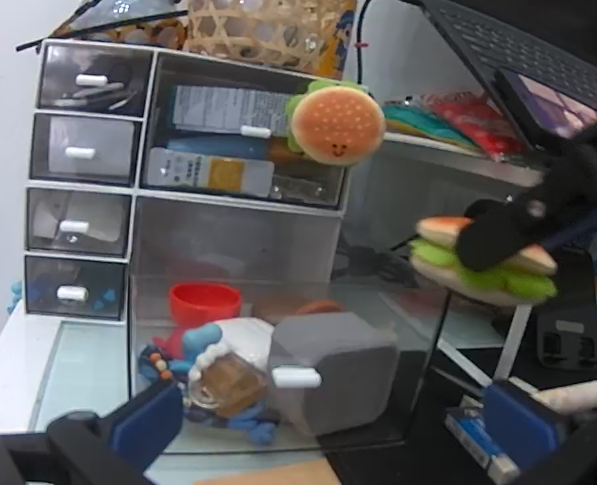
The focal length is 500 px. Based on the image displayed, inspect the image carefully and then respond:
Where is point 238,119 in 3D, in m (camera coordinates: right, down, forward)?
(-0.040, -0.081, 0.318)

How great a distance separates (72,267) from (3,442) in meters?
0.247

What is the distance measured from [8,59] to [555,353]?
0.554 meters

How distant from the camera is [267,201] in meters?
0.335

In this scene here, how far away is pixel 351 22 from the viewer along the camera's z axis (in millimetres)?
397

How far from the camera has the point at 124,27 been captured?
315 millimetres

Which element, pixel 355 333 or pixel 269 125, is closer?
pixel 355 333

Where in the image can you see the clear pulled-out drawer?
(423, 332)

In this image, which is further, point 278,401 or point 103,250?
point 103,250

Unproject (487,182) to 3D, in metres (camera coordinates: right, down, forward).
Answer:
(0.226, -0.075, 0.562)

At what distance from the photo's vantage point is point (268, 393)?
214 mm

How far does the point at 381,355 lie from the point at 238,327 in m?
0.071

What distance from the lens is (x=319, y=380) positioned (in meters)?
0.200

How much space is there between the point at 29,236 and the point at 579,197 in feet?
1.016

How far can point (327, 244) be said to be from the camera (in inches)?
14.05

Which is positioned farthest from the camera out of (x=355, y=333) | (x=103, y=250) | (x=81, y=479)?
(x=103, y=250)

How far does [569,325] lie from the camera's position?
370 millimetres

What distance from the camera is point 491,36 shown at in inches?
15.34
